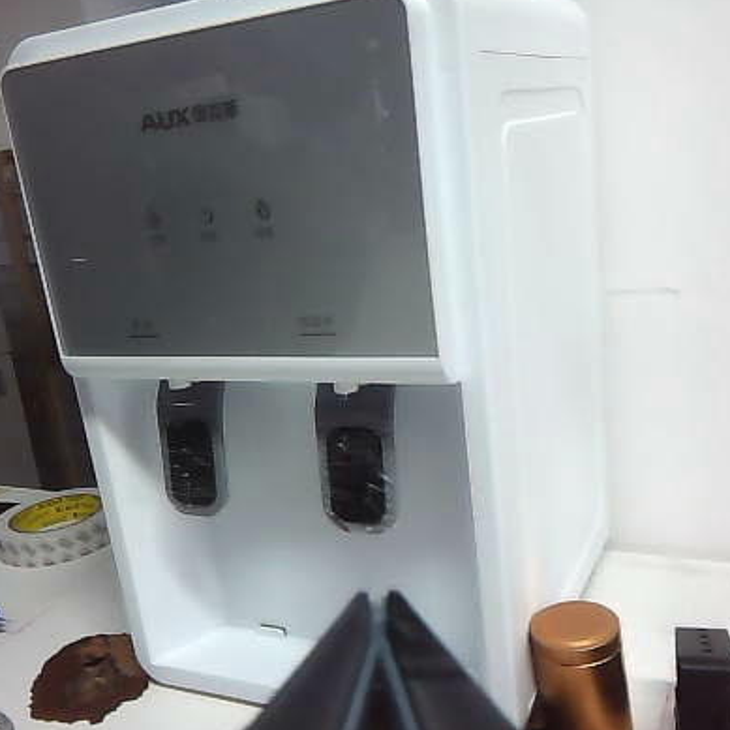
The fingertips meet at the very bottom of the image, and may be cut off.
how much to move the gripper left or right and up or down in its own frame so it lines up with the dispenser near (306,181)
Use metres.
left: 0.021 m and down: 0.033 m
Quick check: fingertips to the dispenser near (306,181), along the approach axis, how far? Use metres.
0.297 m
